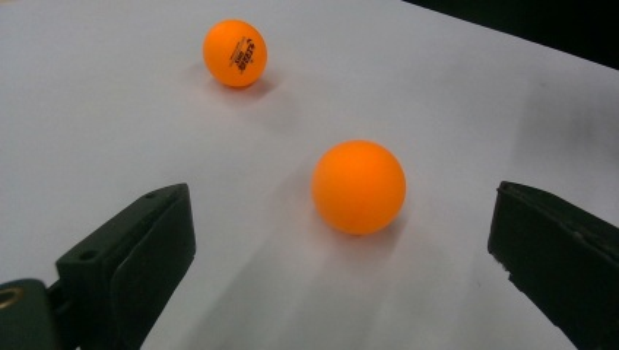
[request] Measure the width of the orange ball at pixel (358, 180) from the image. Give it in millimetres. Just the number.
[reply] 38
